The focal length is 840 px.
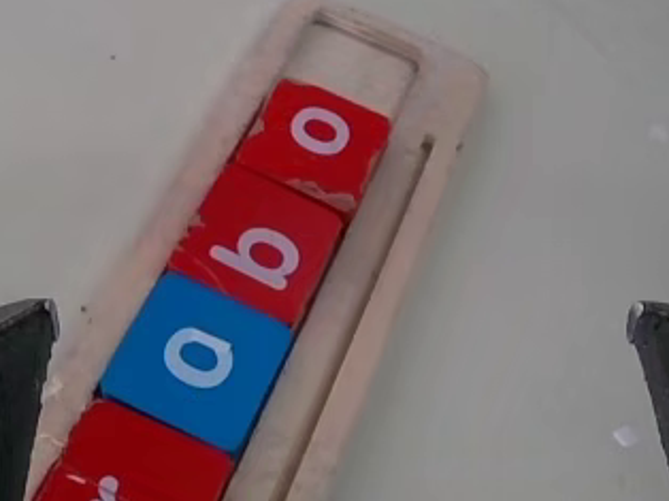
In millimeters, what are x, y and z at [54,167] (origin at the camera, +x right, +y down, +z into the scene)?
(-67, -20, 197)

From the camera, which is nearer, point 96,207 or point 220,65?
point 96,207

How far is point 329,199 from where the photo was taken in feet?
0.65

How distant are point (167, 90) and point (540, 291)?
0.350ft

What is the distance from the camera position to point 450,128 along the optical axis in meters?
0.23

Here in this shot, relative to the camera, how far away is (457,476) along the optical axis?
18.1 cm

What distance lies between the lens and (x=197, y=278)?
0.592 ft

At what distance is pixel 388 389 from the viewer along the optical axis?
0.19 meters

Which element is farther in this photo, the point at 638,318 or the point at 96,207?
the point at 96,207

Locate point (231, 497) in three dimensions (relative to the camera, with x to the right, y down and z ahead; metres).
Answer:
(-0.021, 0.049, 0.165)

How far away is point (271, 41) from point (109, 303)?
8.8cm

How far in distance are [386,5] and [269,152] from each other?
0.07 metres

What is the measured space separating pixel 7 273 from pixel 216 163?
0.06 metres

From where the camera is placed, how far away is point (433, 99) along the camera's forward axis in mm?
228

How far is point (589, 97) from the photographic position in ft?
0.81

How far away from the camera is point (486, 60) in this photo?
24.4 centimetres

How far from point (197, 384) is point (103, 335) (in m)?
0.02

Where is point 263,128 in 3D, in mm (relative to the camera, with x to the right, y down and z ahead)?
(-17, -29, 201)

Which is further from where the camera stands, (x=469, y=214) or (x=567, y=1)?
(x=567, y=1)

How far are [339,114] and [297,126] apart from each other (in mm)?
12

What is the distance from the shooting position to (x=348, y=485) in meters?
0.17

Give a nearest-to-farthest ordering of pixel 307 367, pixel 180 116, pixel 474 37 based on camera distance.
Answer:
pixel 307 367, pixel 180 116, pixel 474 37

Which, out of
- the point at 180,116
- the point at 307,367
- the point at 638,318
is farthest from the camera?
the point at 180,116
